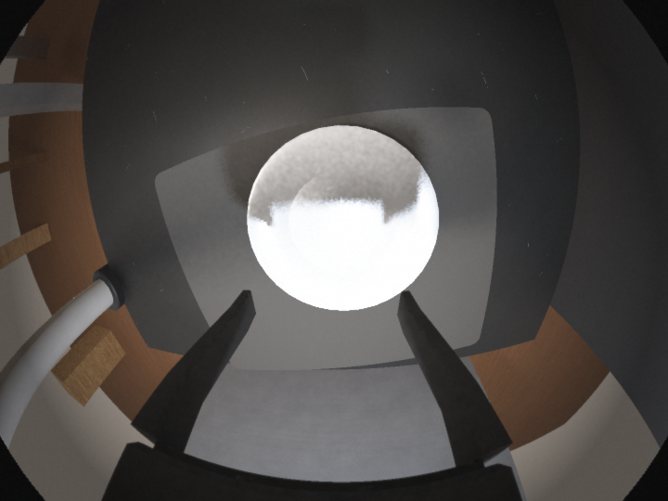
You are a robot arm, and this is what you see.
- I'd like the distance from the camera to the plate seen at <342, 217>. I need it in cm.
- Around 25.1 cm.
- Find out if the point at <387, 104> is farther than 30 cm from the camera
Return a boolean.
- false
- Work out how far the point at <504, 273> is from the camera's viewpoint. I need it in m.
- Somewhere near 0.272 m.
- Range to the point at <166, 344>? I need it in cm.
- Maybe 36.5 cm.
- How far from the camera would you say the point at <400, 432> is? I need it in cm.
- 43.8 cm.
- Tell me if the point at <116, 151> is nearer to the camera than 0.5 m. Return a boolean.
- true
